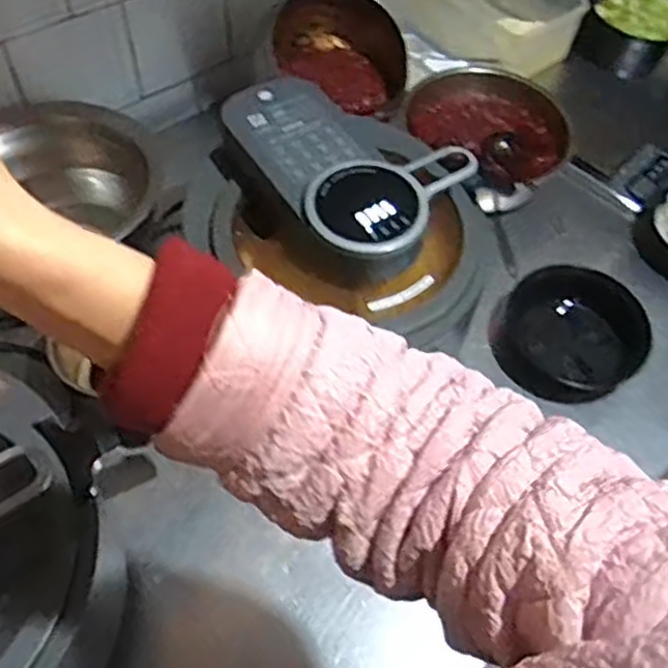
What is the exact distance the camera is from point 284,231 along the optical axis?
2.444ft

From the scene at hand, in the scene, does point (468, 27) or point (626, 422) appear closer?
point (626, 422)

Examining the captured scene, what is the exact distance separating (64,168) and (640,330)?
0.736 m

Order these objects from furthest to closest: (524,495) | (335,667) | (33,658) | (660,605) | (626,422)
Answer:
(626,422)
(335,667)
(33,658)
(524,495)
(660,605)

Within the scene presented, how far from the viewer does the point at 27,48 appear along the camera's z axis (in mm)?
882

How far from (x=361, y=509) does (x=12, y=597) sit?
38.0 cm

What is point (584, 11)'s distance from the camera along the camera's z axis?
1226 millimetres

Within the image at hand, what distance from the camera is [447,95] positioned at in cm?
106.3

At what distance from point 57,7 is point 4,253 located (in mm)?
721

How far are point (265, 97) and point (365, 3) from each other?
29.1 cm

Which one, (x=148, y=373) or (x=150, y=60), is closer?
(x=148, y=373)

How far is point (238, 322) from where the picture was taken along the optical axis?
32.1 cm

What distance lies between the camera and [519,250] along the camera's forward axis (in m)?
1.019

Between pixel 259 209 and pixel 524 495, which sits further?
pixel 259 209

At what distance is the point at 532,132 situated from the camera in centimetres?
106.6

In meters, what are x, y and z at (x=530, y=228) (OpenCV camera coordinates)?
(0.283, -0.152, 1.028)

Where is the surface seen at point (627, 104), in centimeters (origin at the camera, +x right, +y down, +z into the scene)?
(52.6, -41.2, 125.7)

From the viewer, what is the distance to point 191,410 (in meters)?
0.326

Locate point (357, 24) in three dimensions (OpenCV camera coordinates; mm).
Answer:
(33, -436, 1000)

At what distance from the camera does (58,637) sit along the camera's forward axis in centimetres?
55.3

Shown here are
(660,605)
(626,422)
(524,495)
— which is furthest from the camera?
(626,422)

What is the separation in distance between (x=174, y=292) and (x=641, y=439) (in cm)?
71.4

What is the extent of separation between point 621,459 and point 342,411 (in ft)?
0.434
